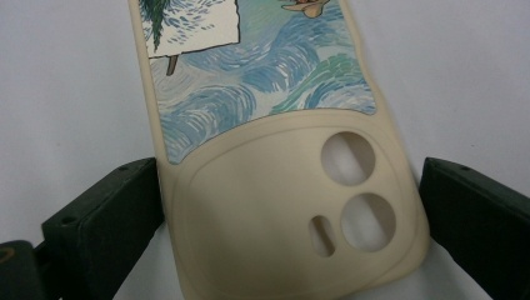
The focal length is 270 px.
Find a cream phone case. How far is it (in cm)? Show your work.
Location: (296, 228)
Endpoints: (158, 162), (390, 122)
Size in the image = sqrt((390 - 158)**2 + (162 - 122)**2) = 235 px
Actual size ~ 8.0 cm
Depth = focal length * actual size / size in the image = 270 * 8.0 / 235 = 9.2 cm
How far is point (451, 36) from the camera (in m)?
0.111
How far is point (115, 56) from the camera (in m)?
0.109
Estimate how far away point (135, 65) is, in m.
0.108
